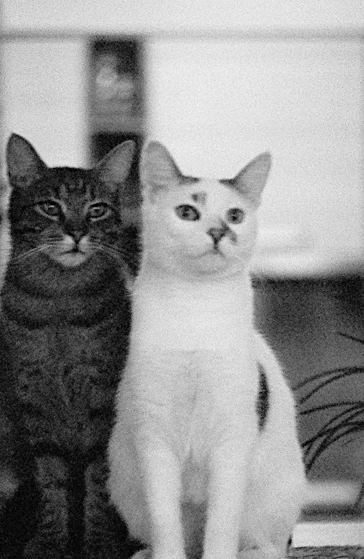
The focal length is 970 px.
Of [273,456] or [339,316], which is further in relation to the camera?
[339,316]

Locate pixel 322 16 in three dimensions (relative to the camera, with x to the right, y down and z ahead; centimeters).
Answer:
(57, -106, 401)

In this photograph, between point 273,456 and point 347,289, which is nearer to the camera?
point 273,456

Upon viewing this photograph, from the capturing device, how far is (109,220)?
1092 mm

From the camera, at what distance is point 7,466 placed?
7.92ft

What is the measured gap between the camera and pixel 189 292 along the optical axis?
1015 mm

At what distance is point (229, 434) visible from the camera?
965mm

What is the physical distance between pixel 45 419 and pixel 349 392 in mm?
2878

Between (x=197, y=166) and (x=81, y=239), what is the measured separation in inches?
107

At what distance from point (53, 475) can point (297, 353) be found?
294 cm

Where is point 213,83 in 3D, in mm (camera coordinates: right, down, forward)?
(121, -744, 3750)

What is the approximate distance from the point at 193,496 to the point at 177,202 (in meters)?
0.31

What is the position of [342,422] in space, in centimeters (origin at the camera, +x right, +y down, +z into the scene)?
(18, 16, 110)

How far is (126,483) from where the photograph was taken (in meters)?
1.01

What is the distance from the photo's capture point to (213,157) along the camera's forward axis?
375cm

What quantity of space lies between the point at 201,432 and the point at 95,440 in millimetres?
127

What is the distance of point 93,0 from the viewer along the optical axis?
13.0 ft

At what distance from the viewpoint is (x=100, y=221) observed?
1.08 m

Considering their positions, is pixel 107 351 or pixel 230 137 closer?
pixel 107 351

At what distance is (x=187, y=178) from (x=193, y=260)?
0.10 metres

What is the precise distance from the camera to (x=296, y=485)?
1054 mm
